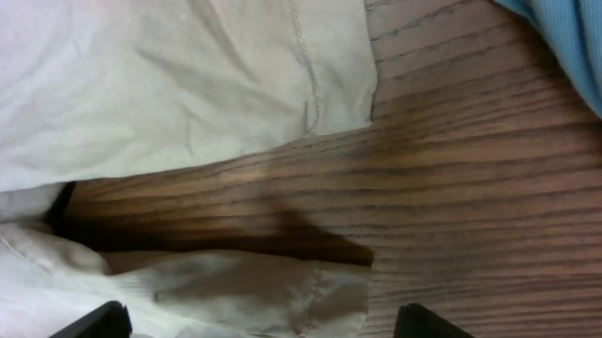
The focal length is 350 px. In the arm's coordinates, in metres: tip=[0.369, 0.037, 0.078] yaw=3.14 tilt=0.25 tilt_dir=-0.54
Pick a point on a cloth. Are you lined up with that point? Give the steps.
Cloth: pixel (571, 21)
Where the gripper would land: (300, 212)
Error right in the image ≈ 0.087 m
Error up in the image ≈ 0.081 m
Image right, in the arm's axes = (cos(yaw), sin(yaw)) = (cos(3.14), sin(3.14)) = (-1.000, 0.002)
Image up, in the arm's axes = (-sin(yaw), cos(yaw)) = (-0.002, -1.000)
Move = error right · image right + error up · image up = 0.087 · (-1.000, 0.002) + 0.081 · (-0.002, -1.000) = (-0.087, -0.081) m
New position = tip + move = (0.369, 0.037) + (-0.087, -0.081) = (0.282, -0.044) m
Length of the move = √((-0.087)² + (-0.081)²) = 0.119 m
Lined up (within 0.02 m)? 0.119 ≥ 0.02, so no
